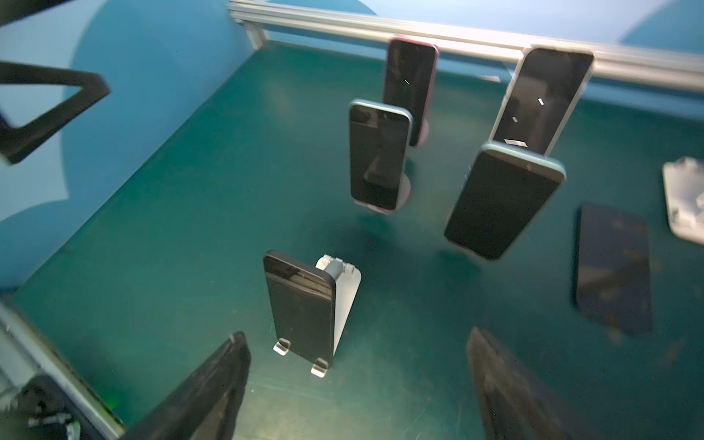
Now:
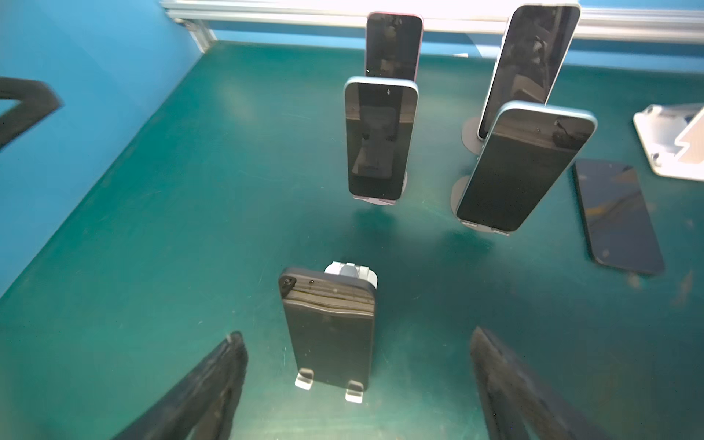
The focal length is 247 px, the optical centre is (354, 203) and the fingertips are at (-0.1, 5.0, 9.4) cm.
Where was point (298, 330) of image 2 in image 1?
[277, 304]
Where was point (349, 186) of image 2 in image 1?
[351, 190]
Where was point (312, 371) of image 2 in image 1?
[289, 342]
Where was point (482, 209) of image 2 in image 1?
[466, 233]
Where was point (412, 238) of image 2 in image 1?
[403, 249]
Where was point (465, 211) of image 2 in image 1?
[451, 232]
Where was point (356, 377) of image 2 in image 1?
[323, 356]
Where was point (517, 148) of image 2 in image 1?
[497, 184]
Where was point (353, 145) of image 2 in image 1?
[357, 155]
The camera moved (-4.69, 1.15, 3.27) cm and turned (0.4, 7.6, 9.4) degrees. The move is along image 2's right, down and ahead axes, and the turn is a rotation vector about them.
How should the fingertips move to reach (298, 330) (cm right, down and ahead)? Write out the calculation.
Same point in image 1: (277, 304)
Lens distortion: small
Corrected for the turn = (277, 304) rotated by (-0.4, -7.6, -9.4) degrees = (258, 325)
Shift in x = 258 - 298 = -40 px
Pixels from centre = 258 - 354 = -96 px
Depth = (focal length * move right - pixels from centre * move ahead) / shift = (247 * (-4.69) - (-96) * 3.27) / (-40) = (-1158.43 - (-313.92)) / (-40) = -844.51 / (-40) = 21.1 cm
Right of the camera ≈ -4.8 cm
Down from the camera ≈ 10.2 cm
Offset = (right, down, depth) - fingertips = (-4.8, 10.2, 21.1) - (-0.1, 5.0, 9.4) = (-4.7, 5.2, 11.7) cm
Would closing now pinch that exact spot? no
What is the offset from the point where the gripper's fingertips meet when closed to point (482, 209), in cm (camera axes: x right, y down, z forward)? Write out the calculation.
Same point in image 1: (466, 233)
Lens distortion: small
Corrected for the turn = (466, 233) rotated by (-0.4, -7.6, -9.4) degrees = (432, 218)
Shift in x = 432 - 482 = -50 px
Pixels from centre = 432 - 354 = 78 px
Depth = (focal length * move right - pixels from centre * move ahead) / shift = (247 * (-4.69) - 78 * 3.27) / (-50) = (-1158.43 - 255.06) / (-50) = -1413.49 / (-50) = 28.3 cm
Right of the camera = (x - centre x) * depth / focal length = (482 - 354) * 28.3 / 247 = 14.7 cm
Down from the camera = (y - centre y) * depth / focal length = (209 - 203) * 28.3 / 247 = 0.7 cm
Offset = (right, down, depth) - fingertips = (14.7, 0.7, 28.3) - (-0.1, 5.0, 9.4) = (14.8, -4.3, 18.9) cm
Would closing now pinch that exact spot? no
